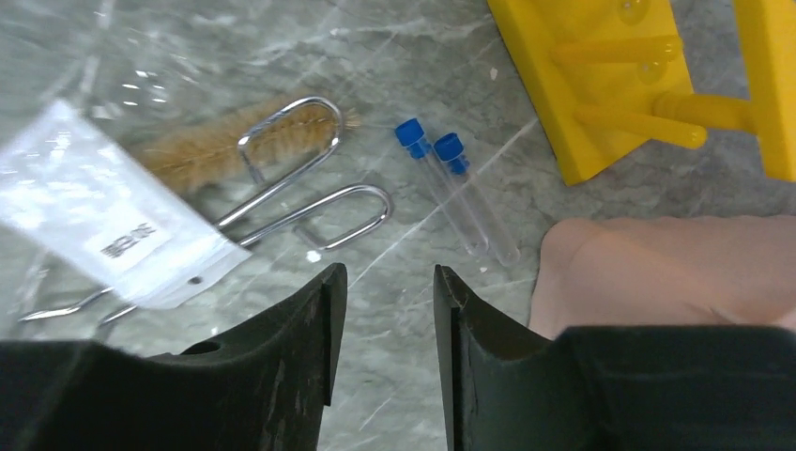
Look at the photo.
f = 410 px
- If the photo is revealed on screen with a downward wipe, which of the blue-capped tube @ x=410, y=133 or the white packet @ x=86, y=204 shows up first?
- The blue-capped tube.
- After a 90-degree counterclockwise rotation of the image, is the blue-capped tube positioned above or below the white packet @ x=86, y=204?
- Above.
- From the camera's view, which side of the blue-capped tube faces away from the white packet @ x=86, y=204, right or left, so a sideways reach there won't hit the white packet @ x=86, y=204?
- Right.
